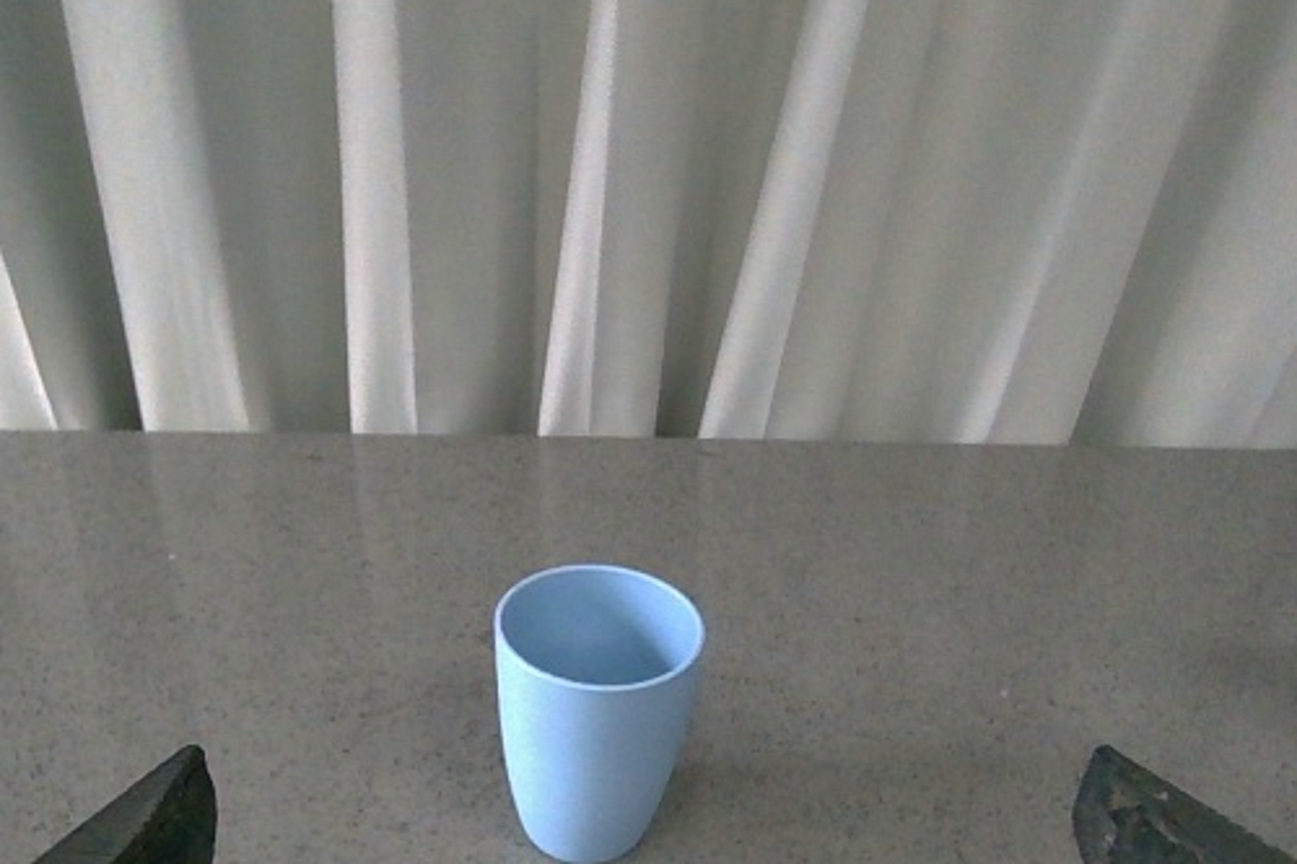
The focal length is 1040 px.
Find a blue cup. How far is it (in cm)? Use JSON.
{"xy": [595, 642], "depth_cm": 42.7}
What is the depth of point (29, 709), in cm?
48.5
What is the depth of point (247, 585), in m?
0.577
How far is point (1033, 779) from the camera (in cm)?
46.2
